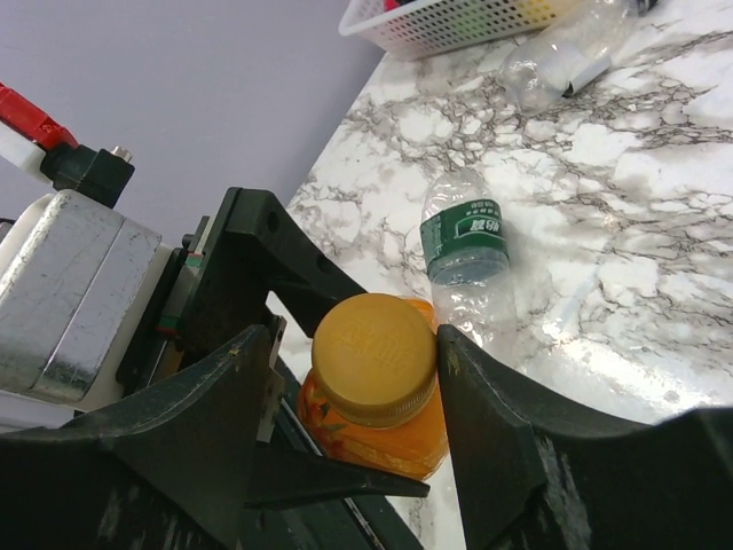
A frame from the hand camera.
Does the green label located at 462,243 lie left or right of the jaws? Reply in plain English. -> The green label located at 462,243 is positioned to the gripper's right.
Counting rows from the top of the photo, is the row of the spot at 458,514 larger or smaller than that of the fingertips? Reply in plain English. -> The row number is larger for the spot at 458,514.
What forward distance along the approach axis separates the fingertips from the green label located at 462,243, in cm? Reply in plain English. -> In the gripper's forward direction, the gap from the tips to the green label located at 462,243 measures 18.4 cm.
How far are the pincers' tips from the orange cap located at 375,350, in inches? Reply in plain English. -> Measured at the fingertips, my distance to the orange cap located at 375,350 is 0.5 in.
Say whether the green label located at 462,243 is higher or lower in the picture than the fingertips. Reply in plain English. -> In the picture, the green label located at 462,243 appears higher than the fingertips.
